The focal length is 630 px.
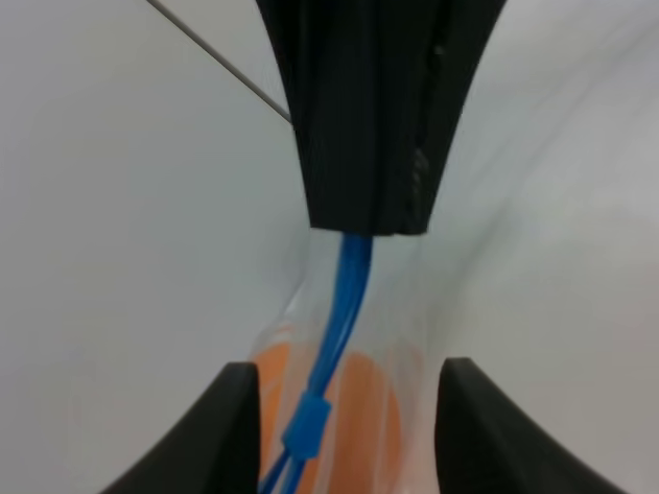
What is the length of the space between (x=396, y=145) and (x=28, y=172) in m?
0.33

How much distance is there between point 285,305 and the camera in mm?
484

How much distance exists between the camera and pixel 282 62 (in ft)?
0.42

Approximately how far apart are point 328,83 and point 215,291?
13.55 inches

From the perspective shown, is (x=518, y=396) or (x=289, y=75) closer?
(x=289, y=75)

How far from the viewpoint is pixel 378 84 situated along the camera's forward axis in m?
0.12

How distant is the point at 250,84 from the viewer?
490 millimetres

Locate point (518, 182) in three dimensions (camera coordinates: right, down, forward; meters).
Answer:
(0.106, -0.036, 0.359)

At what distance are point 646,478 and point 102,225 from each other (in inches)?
13.04

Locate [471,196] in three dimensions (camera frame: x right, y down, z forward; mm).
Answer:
(86, -30, 386)

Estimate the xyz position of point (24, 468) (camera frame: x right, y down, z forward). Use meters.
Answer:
(-0.172, 0.125, 0.361)

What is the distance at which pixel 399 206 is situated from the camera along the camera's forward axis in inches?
4.92

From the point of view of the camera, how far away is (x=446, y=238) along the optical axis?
1.254 ft

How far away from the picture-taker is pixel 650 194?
285 mm

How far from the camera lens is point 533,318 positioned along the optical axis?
0.29 metres

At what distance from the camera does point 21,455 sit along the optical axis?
14.23 inches

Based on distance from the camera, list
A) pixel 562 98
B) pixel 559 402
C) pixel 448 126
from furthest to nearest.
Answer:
1. pixel 562 98
2. pixel 559 402
3. pixel 448 126

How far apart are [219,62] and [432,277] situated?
0.781 feet

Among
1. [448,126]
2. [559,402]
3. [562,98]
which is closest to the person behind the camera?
[448,126]

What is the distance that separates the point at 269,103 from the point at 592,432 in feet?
1.14

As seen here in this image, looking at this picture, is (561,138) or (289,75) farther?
(561,138)

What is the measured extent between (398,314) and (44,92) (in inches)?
10.25

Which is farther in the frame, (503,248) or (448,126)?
(503,248)
